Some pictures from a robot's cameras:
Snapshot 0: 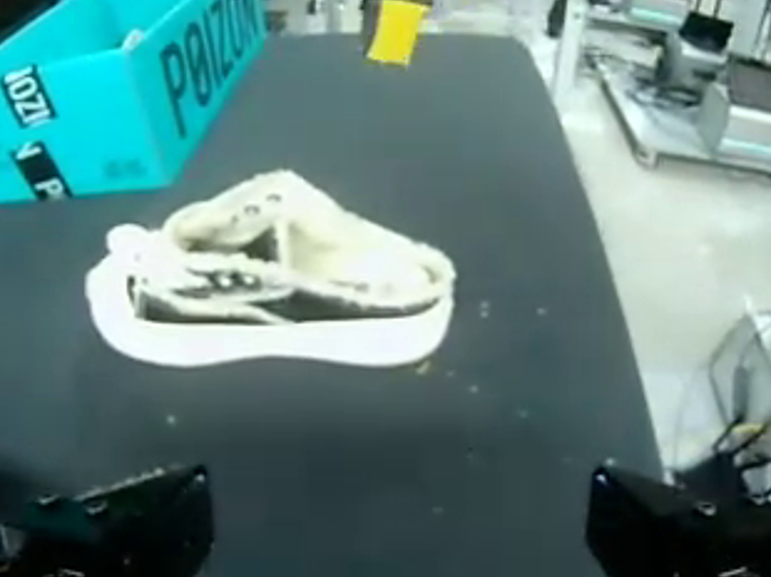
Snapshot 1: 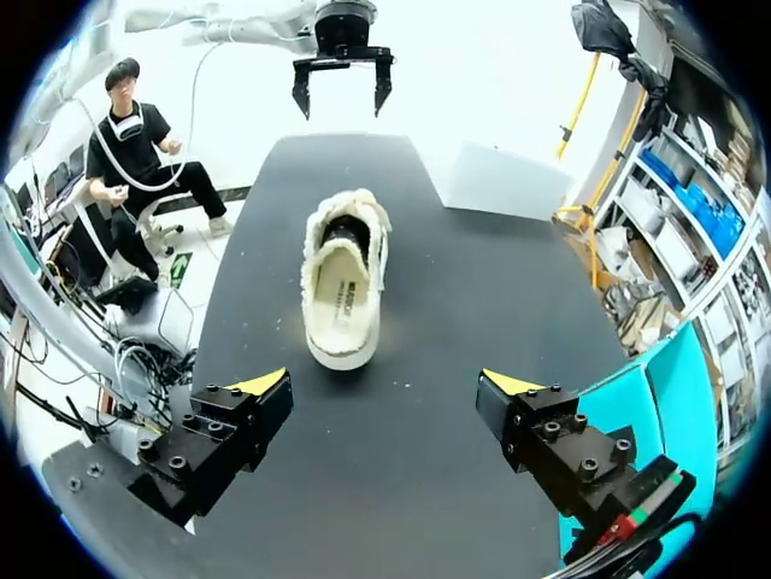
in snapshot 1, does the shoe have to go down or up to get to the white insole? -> down
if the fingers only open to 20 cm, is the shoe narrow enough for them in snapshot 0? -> yes
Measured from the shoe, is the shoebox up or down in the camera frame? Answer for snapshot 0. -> up
